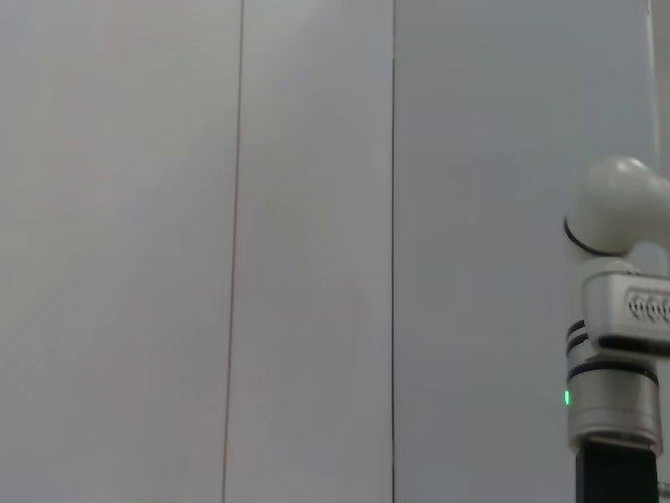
[request] For my depth test, please say which of the point at [125, 265] and the point at [209, 131] is the farther object.
1: the point at [125, 265] 2: the point at [209, 131]
[reply] 2
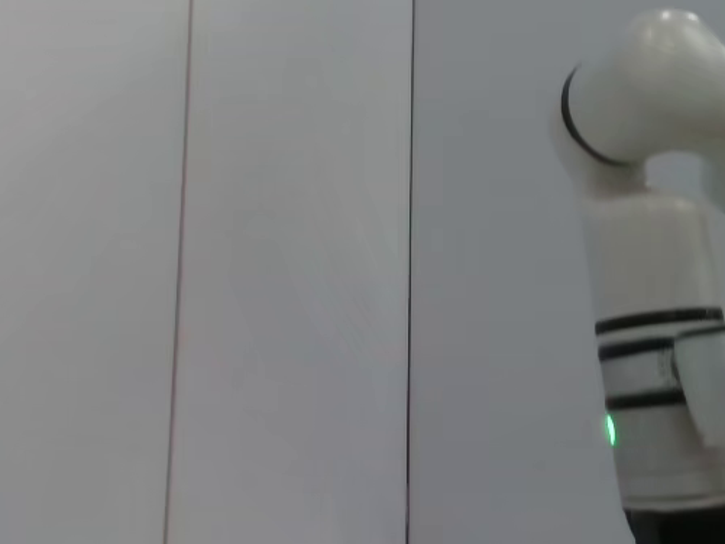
[request] For my depth test, please say which of the point at [556, 347] and the point at [288, 196] is the farther object.
1: the point at [288, 196] 2: the point at [556, 347]
[reply] 2
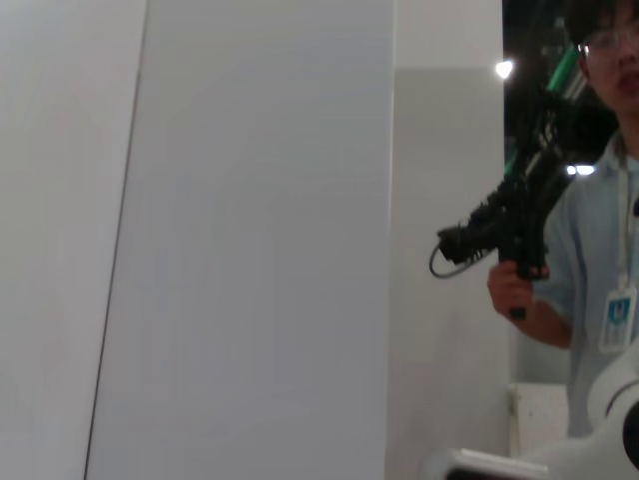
[request] For my depth test, please say which of the point at [53, 228] and the point at [299, 142] is the farther object.
1: the point at [299, 142] 2: the point at [53, 228]
[reply] 1
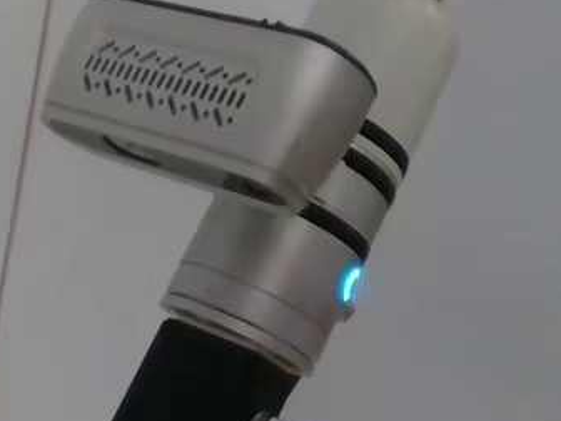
[request] For my depth test, please say which of the point at [413, 418] and the point at [112, 306] is the farther object.
1: the point at [413, 418] 2: the point at [112, 306]
[reply] 1
